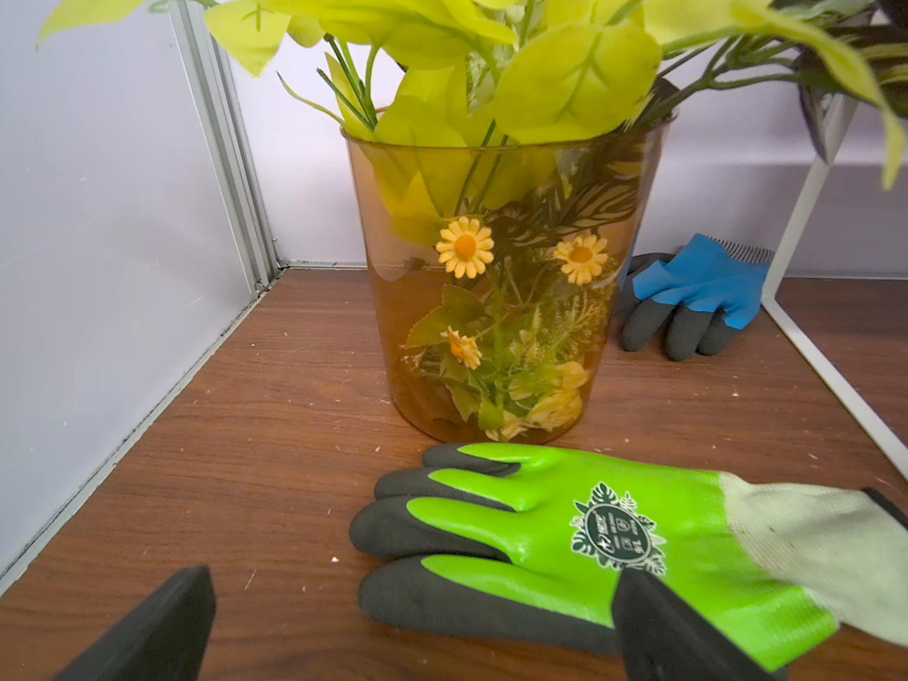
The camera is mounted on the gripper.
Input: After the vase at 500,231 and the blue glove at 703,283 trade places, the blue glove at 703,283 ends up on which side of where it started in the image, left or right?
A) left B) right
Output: A
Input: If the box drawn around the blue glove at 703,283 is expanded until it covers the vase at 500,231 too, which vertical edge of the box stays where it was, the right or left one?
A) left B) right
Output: B
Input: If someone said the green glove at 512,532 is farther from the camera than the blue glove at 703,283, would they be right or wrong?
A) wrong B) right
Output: A
